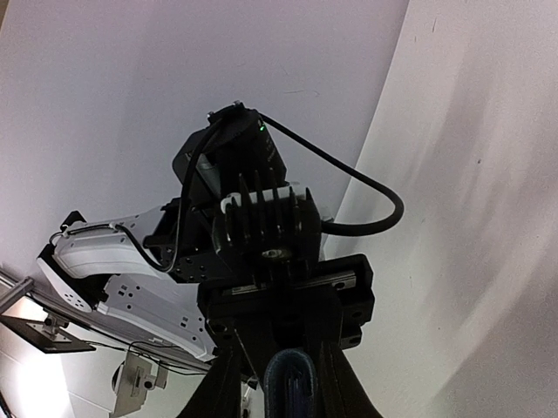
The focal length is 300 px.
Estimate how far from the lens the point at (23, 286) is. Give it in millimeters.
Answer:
635 millimetres
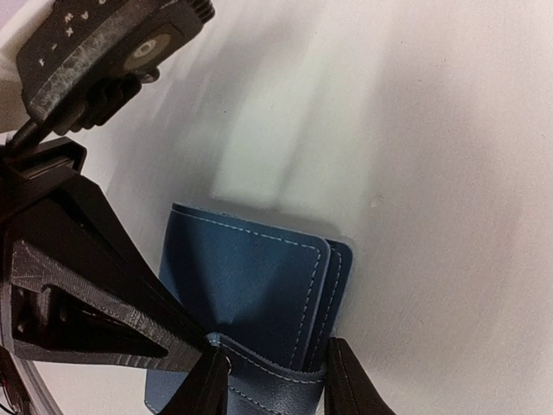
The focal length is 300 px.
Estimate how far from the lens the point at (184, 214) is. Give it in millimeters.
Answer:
118 millimetres
